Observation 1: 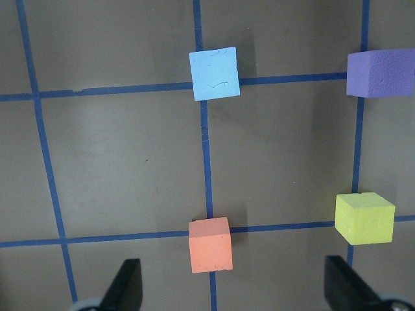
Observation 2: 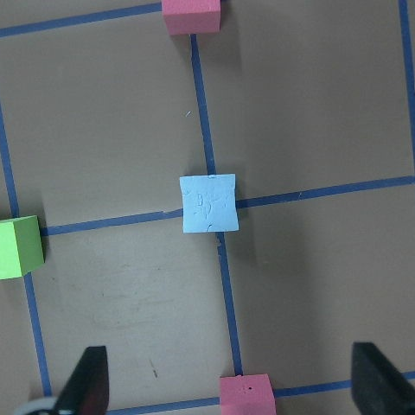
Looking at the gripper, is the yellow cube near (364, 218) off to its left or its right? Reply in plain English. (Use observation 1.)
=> For alignment with the yellow cube near (364, 218), the direction of travel is right.
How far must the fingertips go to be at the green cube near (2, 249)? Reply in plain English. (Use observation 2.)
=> From the end effector fingertips to the green cube near (2, 249) it is 14.0 inches.
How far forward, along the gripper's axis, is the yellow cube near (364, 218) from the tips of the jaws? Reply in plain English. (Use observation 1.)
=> Looking down the gripper's axis, the fingertips are behind the yellow cube near (364, 218) by 10.5 inches.
